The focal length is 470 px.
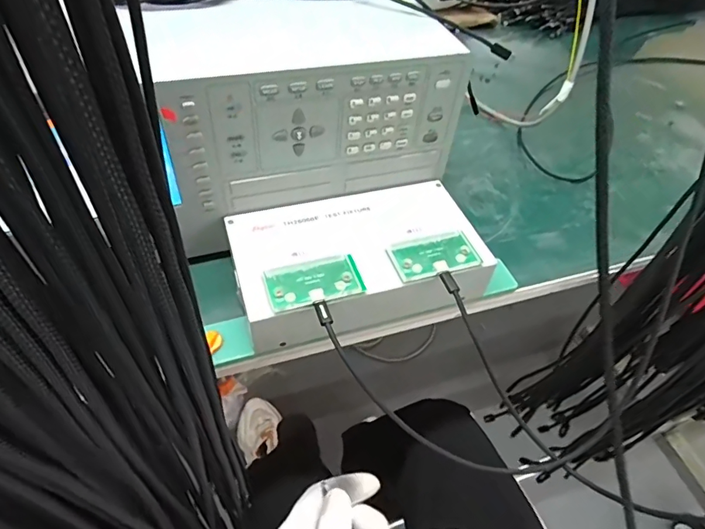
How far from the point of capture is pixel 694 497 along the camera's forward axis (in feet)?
3.215

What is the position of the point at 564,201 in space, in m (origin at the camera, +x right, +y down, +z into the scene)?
(0.256, -0.076, 0.562)

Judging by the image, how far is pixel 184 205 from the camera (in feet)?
1.325

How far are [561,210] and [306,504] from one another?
0.429 metres

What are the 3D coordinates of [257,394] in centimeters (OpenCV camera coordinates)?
(-22.5, 30.9, 111.0)

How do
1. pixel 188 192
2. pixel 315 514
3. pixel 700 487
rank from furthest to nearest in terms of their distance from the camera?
pixel 700 487
pixel 188 192
pixel 315 514

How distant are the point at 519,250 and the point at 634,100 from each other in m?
0.384

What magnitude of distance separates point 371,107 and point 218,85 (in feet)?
0.410

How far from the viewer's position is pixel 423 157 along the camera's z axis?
0.453 m

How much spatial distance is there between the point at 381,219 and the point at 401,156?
65mm

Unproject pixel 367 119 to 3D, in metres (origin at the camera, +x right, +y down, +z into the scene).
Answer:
(0.013, -0.124, 0.399)

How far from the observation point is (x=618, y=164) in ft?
2.034

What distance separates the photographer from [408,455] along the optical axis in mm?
674

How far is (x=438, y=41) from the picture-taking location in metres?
0.420

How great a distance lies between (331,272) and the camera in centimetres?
37.9

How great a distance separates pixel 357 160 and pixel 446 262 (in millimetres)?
125

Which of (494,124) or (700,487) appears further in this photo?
(700,487)

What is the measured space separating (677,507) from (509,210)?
3.097 ft

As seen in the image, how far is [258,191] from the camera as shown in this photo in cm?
41.7

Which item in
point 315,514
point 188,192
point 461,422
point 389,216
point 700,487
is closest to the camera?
point 315,514

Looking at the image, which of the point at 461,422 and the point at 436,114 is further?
the point at 461,422

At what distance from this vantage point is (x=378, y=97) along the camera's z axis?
0.386 meters

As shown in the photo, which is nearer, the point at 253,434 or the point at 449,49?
the point at 449,49
